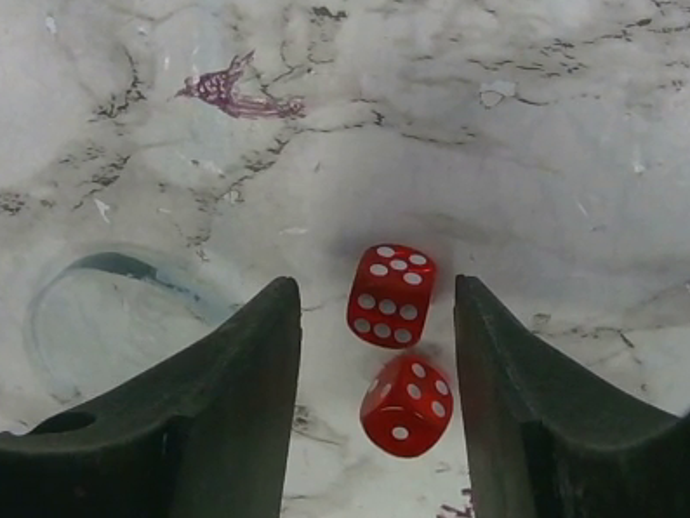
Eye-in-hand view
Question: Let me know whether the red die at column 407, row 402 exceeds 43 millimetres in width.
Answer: No.

